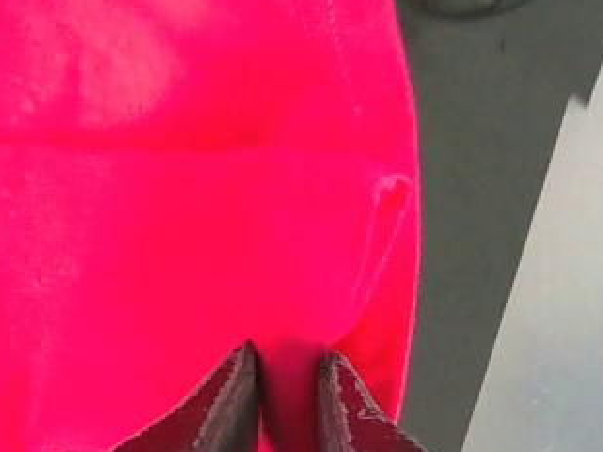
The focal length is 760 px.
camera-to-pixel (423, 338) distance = 25 cm
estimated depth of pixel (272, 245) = 18 cm
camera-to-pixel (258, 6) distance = 19 cm
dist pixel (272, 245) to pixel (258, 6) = 6 cm
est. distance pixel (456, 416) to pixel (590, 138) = 11 cm
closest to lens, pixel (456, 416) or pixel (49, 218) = pixel (49, 218)
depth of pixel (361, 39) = 18 cm
